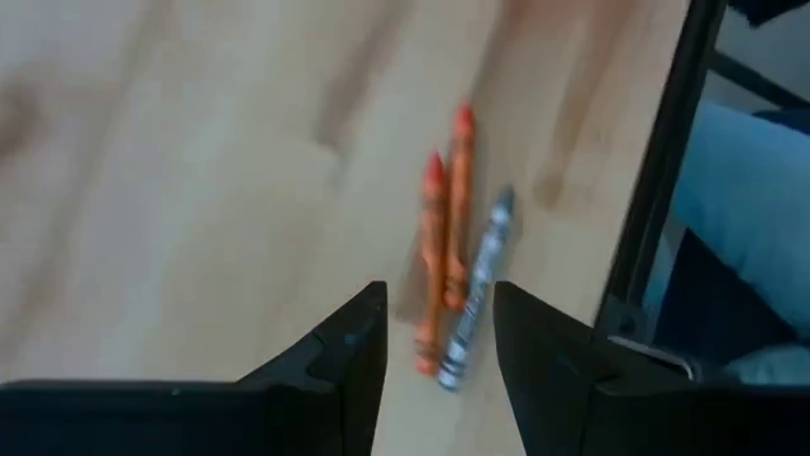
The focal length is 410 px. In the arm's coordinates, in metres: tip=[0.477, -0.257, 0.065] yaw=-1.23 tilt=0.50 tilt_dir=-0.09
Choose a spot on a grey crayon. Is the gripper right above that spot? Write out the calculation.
Grey crayon: pixel (479, 285)
Going straight down, the gripper lands at: (397, 292)
Error right in the picture: about 0.034 m
Error up in the picture: about 0.002 m
Picture right, in the arm's axes = (cos(yaw), sin(yaw)) = (cos(-1.23), sin(-1.23)) = (0.334, -0.942)
Picture up, in the arm's axes = (-sin(yaw), cos(yaw)) = (0.942, 0.334)
Move = error right * picture right + error up * picture up = 0.034 * (0.334, -0.942) + 0.002 * (0.942, 0.334) = (0.013, -0.031) m
Target = tip + move = (0.477, -0.257) + (0.013, -0.031) = (0.490, -0.288) m
Distance to move = sqrt(0.013^2 + (-0.031)^2) = 0.034 m
Lined up (within 0.02 m)? 0.034 >= 0.02, so no
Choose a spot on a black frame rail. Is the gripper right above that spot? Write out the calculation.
Black frame rail: pixel (658, 165)
Going straight down, the gripper lands at: (397, 292)
Error right in the picture: about 0.133 m
Error up in the picture: about 0.061 m
Picture right, in the arm's axes = (cos(yaw), sin(yaw)) = (cos(-1.23), sin(-1.23)) = (0.334, -0.942)
Picture up, in the arm's axes = (-sin(yaw), cos(yaw)) = (0.942, 0.334)
Move = error right * picture right + error up * picture up = 0.133 * (0.334, -0.942) + 0.061 * (0.942, 0.334) = (0.102, -0.105) m
Target = tip + move = (0.477, -0.257) + (0.102, -0.105) = (0.579, -0.362) m
Distance to move = sqrt(0.102^2 + (-0.105)^2) = 0.146 m
Lined up (within 0.02 m)? 0.146 >= 0.02, so no
